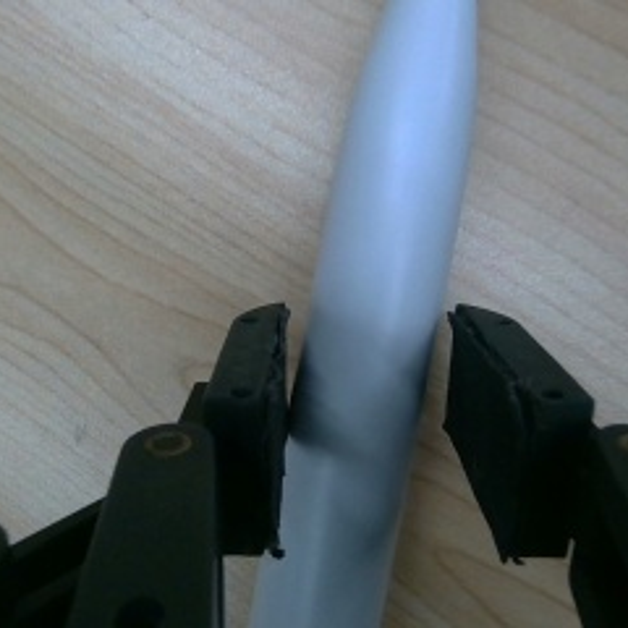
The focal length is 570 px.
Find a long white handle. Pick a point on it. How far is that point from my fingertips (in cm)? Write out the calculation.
Where the fingertips would meet: at (365, 346), depth ≈ 11.2 cm
Long white handle: at (393, 215), depth ≈ 8.6 cm
Forward = object depth − fingertip depth = 8.6 − 11.2 = -2.6 cm
Right of the fingertips ≈ 0.2 cm
Down from the fingertips ≈ -2.1 cm
Straight-line distance = √(forward² + right² + down²) = √((-2.6)² + 0.2² + (-2.1)²) = 3.3 cm
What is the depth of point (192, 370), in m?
0.123
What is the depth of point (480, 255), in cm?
11.9
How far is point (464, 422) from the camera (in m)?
0.089
